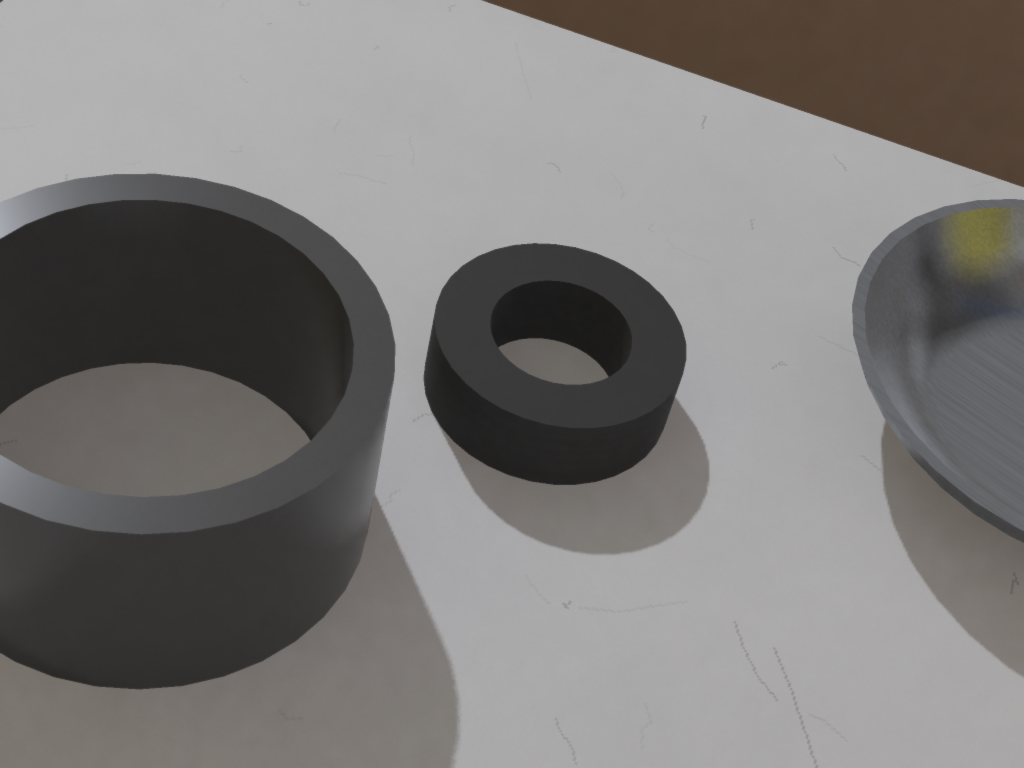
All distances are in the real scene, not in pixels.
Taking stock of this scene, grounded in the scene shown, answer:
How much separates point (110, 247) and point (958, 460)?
195 mm

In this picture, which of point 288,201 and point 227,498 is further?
point 288,201

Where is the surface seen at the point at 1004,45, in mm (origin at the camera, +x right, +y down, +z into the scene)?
(227, -156, 789)

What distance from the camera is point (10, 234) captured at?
1.084 feet

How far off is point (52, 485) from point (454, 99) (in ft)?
0.66

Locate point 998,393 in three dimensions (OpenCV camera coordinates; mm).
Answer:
(117, 2, 410)

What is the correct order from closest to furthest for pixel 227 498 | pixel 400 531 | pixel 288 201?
pixel 227 498, pixel 400 531, pixel 288 201

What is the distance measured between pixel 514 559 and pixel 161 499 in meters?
0.09

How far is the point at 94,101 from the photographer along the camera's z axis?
434mm

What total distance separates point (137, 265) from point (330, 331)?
0.05 metres

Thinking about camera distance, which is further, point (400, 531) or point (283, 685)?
point (400, 531)

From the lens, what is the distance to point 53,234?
13.37 inches

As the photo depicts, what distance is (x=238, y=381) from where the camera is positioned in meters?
0.38

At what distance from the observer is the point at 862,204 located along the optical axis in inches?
18.01

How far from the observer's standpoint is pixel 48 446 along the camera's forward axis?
35.7 cm

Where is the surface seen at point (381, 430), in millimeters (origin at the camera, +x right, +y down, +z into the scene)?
(-24, 9, 320)

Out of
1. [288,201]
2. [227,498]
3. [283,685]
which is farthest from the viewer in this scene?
[288,201]

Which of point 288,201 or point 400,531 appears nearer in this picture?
point 400,531

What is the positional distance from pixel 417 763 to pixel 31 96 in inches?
8.21

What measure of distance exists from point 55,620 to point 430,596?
0.08 metres

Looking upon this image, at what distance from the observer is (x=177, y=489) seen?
1.166 ft

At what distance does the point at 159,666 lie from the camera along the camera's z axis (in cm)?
31.8

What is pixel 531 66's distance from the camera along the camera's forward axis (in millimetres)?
475
